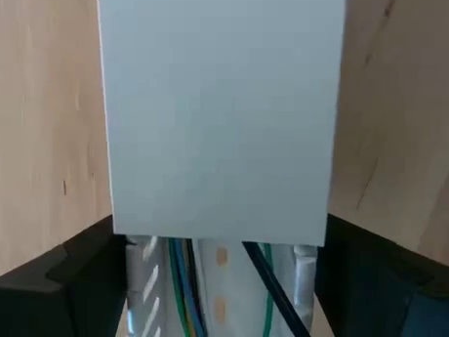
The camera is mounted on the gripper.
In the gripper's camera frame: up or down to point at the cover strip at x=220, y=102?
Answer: Up from the camera's view.
